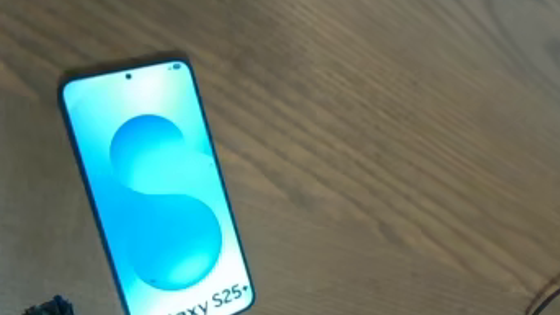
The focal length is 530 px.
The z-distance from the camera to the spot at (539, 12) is 20 inches.
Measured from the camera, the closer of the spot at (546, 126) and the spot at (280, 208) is the spot at (280, 208).
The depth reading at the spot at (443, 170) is 17 inches.
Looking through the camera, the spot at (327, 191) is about 15 inches away.
